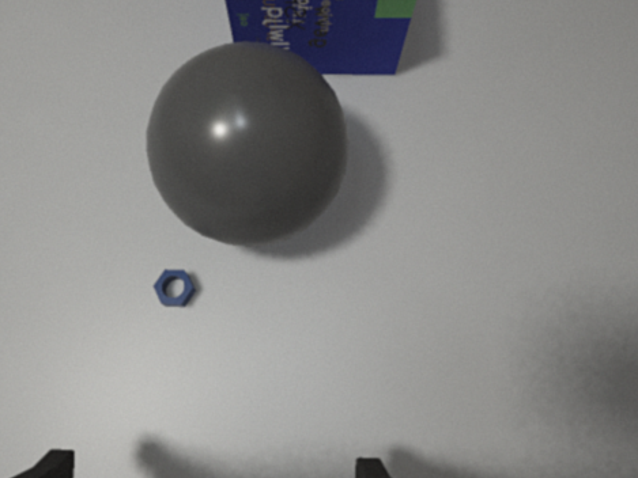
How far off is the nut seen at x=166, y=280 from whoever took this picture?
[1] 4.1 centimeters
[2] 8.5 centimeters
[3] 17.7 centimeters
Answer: [3]
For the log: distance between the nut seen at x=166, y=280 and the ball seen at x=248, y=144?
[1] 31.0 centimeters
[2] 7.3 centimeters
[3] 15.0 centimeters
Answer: [2]
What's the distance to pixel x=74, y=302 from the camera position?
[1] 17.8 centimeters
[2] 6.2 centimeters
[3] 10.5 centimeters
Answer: [1]
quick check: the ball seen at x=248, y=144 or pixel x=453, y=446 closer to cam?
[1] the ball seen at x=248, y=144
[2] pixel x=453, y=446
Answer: [1]
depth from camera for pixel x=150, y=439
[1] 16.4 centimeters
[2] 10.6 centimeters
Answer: [1]
